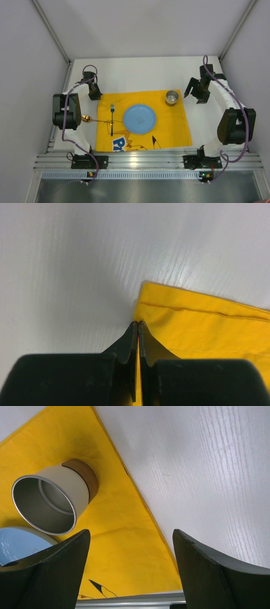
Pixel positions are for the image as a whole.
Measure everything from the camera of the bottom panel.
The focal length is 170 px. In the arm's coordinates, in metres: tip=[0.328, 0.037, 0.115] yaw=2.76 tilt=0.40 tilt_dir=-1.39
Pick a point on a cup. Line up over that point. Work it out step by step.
Cup: pixel (51, 501)
Where the gripper would land: (147, 487)
Error right in the image ≈ -0.131 m
Error up in the image ≈ -0.019 m
Image right, in the arm's axes = (cos(yaw), sin(yaw)) = (cos(2.76), sin(2.76)) = (-0.928, 0.372)
Image up, in the arm's axes = (-sin(yaw), cos(yaw)) = (-0.372, -0.928)
Move = error right × image right + error up × image up = -0.131 × (-0.928, 0.372) + (-0.019) × (-0.372, -0.928) = (0.129, -0.031) m
New position = tip + move = (0.328, 0.037) + (0.129, -0.031) = (0.457, 0.006) m
Length of the move = √(0.129² + (-0.031)²) = 0.133 m
Lined up already (within 0.02 m)? 0.133 ≥ 0.02, so no
